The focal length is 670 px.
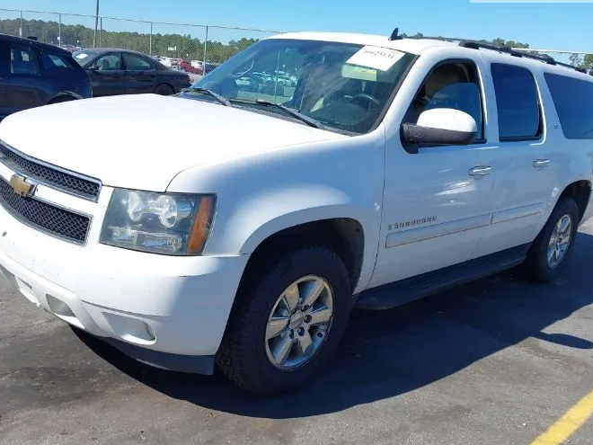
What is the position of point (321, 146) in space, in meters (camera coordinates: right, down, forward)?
(0.13, -0.39, 3.41)

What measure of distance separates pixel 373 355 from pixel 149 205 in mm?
1948

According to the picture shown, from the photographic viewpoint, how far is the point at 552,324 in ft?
16.8

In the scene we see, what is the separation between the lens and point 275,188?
3137mm

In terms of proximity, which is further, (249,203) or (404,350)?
(404,350)

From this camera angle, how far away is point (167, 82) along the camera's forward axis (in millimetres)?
17584

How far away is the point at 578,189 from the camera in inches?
247

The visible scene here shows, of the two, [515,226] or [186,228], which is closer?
[186,228]

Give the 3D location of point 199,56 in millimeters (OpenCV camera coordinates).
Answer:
(-3658, -6232, 25381)

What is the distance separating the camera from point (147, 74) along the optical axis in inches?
664

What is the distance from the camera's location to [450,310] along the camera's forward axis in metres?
5.18

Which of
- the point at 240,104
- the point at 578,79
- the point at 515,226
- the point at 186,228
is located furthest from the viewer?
the point at 578,79

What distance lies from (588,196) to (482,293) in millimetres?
1594

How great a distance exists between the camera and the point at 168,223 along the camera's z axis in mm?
2881

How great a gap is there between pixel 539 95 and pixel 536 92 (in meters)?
0.04

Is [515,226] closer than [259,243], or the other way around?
[259,243]

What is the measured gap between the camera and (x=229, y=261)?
296cm

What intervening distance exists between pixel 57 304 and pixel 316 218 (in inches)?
50.7

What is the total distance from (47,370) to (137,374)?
472mm

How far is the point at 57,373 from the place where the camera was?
11.6 feet

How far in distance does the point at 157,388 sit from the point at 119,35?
1044 inches

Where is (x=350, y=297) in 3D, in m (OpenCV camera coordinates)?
(0.30, 0.42, 3.72)

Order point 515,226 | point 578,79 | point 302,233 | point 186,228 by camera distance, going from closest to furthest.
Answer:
point 186,228
point 302,233
point 515,226
point 578,79
